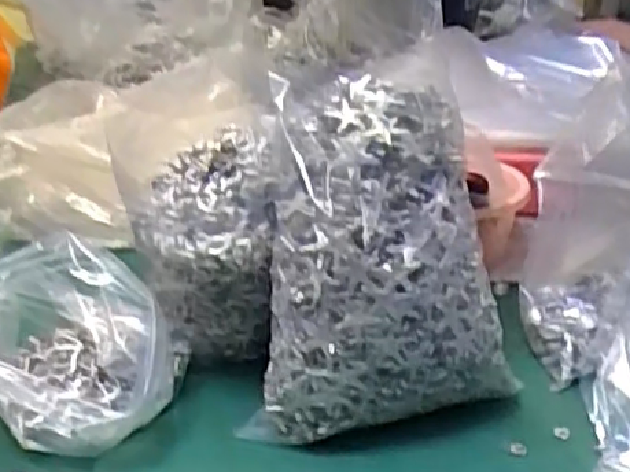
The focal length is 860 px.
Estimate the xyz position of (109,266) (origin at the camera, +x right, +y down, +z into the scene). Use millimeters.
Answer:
(-140, 21, 588)

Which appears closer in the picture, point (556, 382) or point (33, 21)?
point (556, 382)

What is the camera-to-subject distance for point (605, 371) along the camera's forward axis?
0.58 m

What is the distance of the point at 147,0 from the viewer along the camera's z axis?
4.648 feet

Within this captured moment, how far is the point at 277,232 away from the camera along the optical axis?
1.808 feet

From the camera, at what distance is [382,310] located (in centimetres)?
51.4

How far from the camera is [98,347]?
0.58 metres

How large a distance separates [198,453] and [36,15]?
1.10 m

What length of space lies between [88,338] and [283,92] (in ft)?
0.76

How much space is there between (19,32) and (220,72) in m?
0.65

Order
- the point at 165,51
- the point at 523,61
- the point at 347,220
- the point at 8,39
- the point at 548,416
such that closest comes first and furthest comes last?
the point at 347,220
the point at 548,416
the point at 523,61
the point at 165,51
the point at 8,39

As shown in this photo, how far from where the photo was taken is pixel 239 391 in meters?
0.63

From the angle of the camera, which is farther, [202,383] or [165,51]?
[165,51]

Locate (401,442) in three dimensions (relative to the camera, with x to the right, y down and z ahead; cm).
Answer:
(5.9, 14.1, 58.7)

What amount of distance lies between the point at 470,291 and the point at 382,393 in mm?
84

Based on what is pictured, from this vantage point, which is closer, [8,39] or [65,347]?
[65,347]

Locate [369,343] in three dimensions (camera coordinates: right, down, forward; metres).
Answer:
(0.033, 0.066, 0.523)

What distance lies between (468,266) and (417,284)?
0.04 metres

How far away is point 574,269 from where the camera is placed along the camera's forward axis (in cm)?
69.1

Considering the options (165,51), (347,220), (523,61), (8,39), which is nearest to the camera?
(347,220)

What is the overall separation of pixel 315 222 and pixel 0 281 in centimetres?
21.7

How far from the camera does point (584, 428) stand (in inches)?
22.68

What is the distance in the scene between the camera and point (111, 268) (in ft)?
1.93
